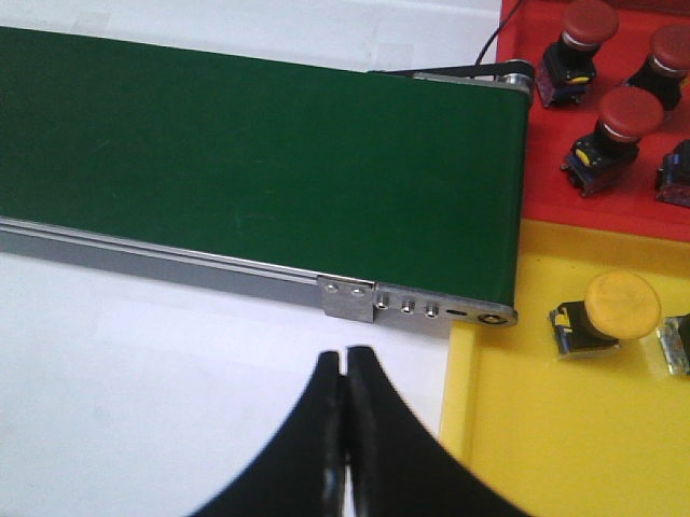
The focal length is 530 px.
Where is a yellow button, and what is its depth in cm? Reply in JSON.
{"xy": [621, 304], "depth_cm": 28.1}
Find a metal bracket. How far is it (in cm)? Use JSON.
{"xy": [346, 296], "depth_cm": 32.1}
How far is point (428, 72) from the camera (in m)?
0.364
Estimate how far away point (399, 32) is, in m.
0.468
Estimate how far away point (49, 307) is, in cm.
37.9
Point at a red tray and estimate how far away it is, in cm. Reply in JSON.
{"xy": [626, 209], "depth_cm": 38.5}
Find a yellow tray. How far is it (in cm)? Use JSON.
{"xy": [580, 436], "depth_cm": 32.6}
